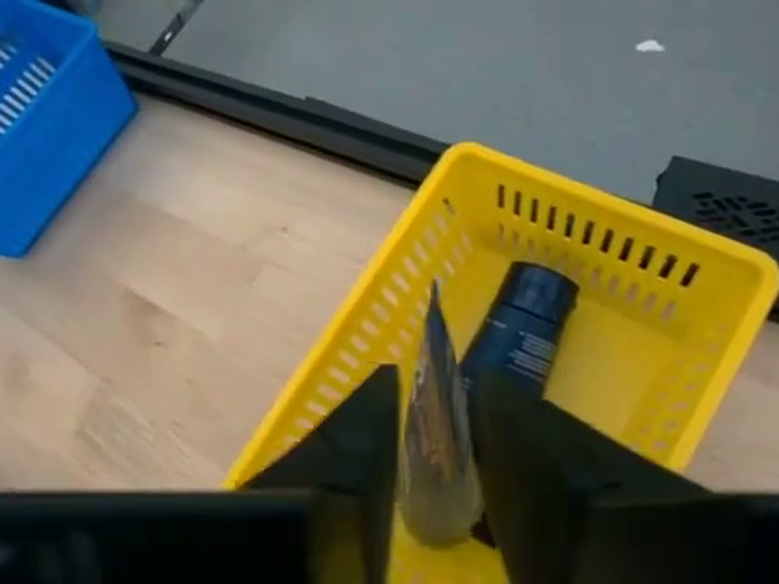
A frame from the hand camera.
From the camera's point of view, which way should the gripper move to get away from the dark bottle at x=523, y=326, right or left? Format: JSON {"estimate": "left"}
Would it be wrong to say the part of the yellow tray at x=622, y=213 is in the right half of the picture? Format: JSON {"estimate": "no"}
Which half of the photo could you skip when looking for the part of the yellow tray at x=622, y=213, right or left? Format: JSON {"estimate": "left"}
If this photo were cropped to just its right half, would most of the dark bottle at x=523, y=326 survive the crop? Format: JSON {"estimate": "yes"}
